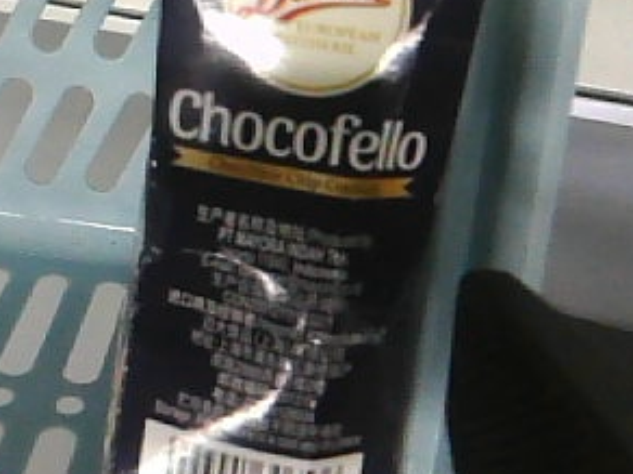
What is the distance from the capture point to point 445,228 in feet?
0.508

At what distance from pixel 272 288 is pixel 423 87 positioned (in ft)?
0.113

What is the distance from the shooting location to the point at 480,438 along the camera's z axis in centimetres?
11.3

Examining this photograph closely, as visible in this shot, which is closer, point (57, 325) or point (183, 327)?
point (183, 327)

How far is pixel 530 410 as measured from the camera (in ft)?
0.326

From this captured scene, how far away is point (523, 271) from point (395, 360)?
2.2 cm

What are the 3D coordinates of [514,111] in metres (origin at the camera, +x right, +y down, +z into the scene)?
(0.028, -0.018, 0.151)

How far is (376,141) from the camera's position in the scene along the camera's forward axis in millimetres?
141

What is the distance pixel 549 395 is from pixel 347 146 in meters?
0.054

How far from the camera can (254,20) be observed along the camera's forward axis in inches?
5.33

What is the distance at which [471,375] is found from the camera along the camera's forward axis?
114 mm

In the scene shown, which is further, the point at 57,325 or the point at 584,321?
the point at 584,321

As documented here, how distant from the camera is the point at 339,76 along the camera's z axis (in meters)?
0.138

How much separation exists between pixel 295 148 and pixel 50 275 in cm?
16.6

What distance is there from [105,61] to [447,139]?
15.7cm

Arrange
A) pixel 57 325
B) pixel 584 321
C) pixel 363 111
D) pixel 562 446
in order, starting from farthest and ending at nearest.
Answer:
pixel 584 321 > pixel 57 325 > pixel 363 111 > pixel 562 446

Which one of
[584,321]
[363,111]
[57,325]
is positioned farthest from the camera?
[584,321]

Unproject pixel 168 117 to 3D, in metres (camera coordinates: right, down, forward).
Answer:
(-0.020, -0.016, 0.142)

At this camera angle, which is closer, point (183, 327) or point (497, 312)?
point (497, 312)

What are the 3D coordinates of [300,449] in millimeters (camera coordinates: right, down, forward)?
(-2, 30, 160)

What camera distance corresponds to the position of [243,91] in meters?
0.139

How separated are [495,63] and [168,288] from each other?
56 mm

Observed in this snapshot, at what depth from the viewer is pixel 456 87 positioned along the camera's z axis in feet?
0.464
